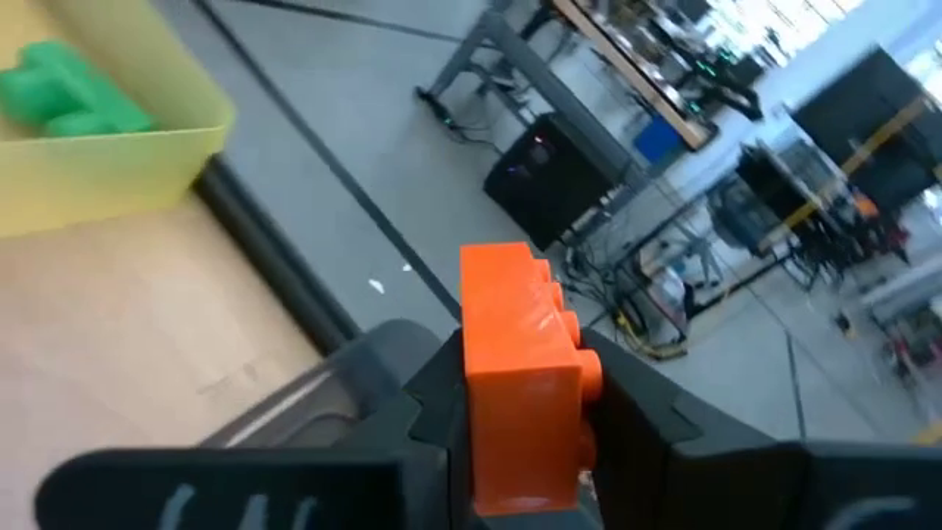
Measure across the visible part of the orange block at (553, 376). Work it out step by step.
Real size ≈ 2.3 cm
Opposite edges: (467, 381), (601, 374)
Size in the image = √((601 - 467)² + (381 - 374)²) = 134 px
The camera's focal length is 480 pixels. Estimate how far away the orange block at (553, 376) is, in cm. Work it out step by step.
Depth = focal length · real size / size in the image = 480 · 2.3 / 134 = 8.2 cm
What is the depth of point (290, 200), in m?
1.502
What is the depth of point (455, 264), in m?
1.834
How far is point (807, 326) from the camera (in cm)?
402.6
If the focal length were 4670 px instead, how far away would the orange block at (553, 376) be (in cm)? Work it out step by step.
Depth = focal length · real size / size in the image = 4670 · 2.3 / 134 = 80.2 cm
